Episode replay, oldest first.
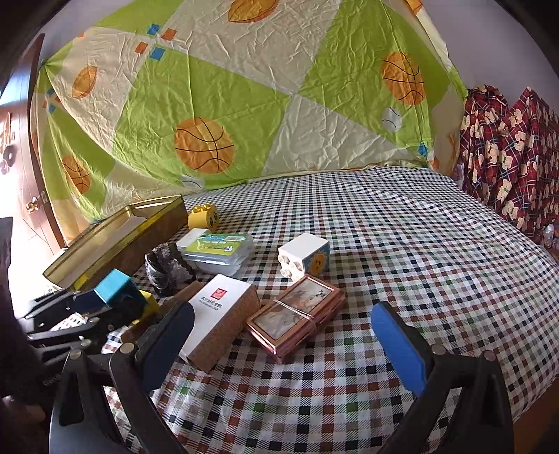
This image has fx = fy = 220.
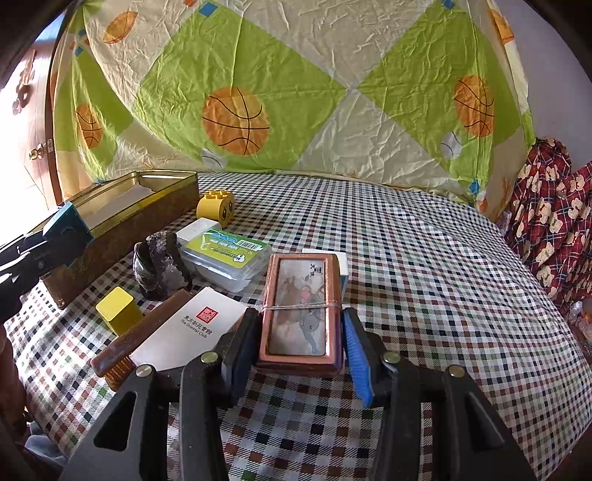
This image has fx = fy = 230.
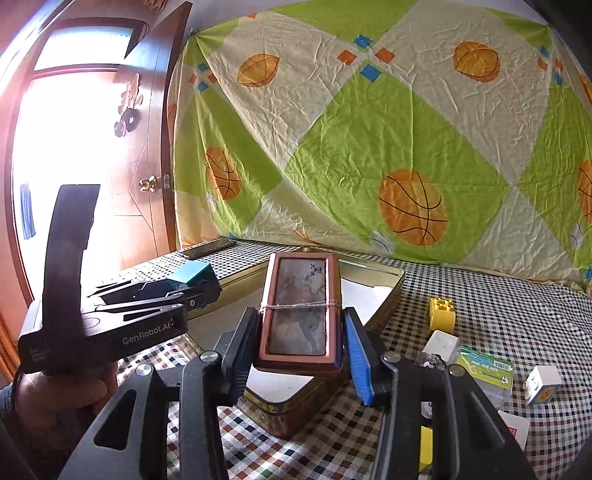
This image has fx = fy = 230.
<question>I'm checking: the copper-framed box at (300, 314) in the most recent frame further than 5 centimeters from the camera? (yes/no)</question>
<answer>yes</answer>
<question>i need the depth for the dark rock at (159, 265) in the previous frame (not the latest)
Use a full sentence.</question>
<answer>The z-distance from the camera to the dark rock at (159, 265) in the previous frame (not the latest) is 16.5 centimeters.</answer>
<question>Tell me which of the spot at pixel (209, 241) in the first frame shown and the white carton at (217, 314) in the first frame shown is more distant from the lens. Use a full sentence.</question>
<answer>Seen from the camera, of the spot at pixel (209, 241) in the first frame shown and the white carton at (217, 314) in the first frame shown the further one is the spot at pixel (209, 241) in the first frame shown.</answer>
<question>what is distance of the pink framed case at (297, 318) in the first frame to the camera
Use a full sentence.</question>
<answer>The distance between the lens and the pink framed case at (297, 318) in the first frame is 14.3 centimeters.</answer>
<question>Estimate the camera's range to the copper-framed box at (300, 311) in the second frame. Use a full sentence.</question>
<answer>Relative to the camera, the copper-framed box at (300, 311) in the second frame sits at a depth of 11.2 centimeters.</answer>
